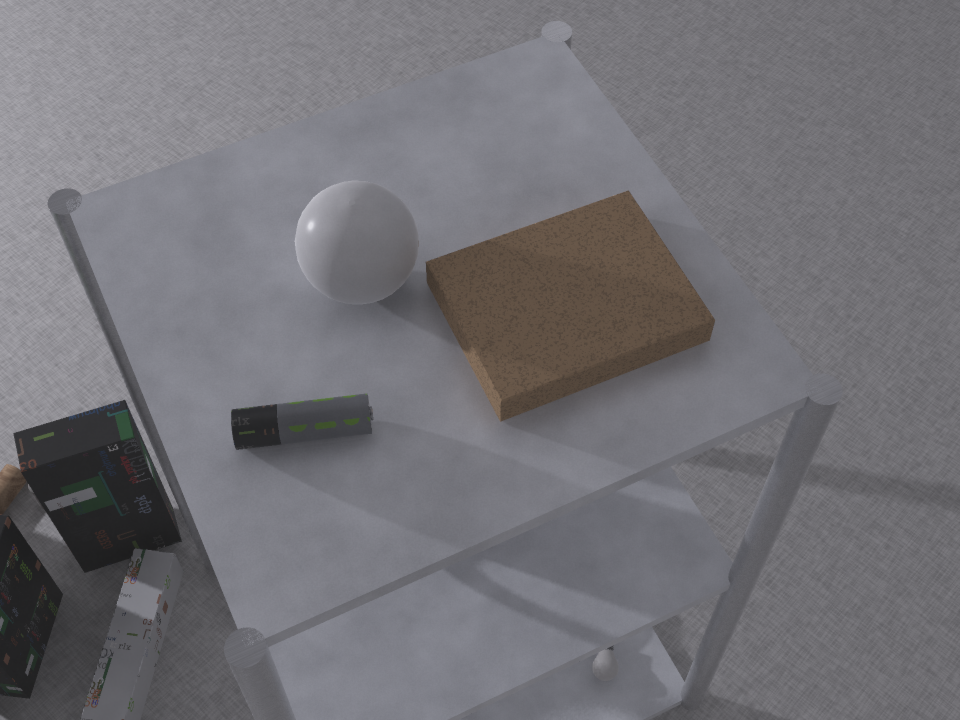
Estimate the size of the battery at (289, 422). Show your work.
Physical size ≈ 7.1 cm
Opposite edges: (232, 429), (372, 413)
Apparent size = √((372 − 232)² + (429 − 413)²) = 141 px
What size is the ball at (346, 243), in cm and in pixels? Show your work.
Physical size ≈ 6.5 cm
Opposite edges: (295, 243), (418, 243)
Apparent size = 418 − 295 = 123 px
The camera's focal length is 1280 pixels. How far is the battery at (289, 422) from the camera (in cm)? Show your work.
Depth = focal length × physical size / apparent size = 1280 × 7.1 / 141 = 64.5 cm
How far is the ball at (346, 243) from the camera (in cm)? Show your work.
Depth = focal length × physical size / apparent size = 1280 × 6.5 / 123 = 67.6 cm
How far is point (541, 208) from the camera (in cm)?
74.9
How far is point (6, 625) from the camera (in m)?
1.042
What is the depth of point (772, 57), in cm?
153.7
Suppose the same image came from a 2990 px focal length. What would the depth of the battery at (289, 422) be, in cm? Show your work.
Depth = focal length × physical size / apparent size = 2990 × 7.1 / 141 = 150.6 cm
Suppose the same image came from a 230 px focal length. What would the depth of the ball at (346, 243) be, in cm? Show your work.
Depth = focal length × physical size / apparent size = 230 × 6.5 / 123 = 12.2 cm
